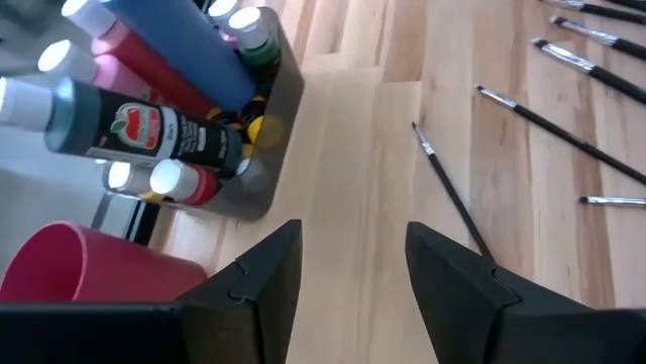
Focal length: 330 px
Right or left: which way to slide the gripper toward the paintbrush seen at x=434, y=160? Right, no doubt.
Right or left: which way to slide the gripper toward the silver ferrule seen at x=506, y=101? Right, no doubt.
Right or left: which way to slide the gripper toward the white cap seen at x=25, y=97? Left, no doubt.
Right or left: which way to slide the gripper toward the tall blue bottle? Left, no doubt.
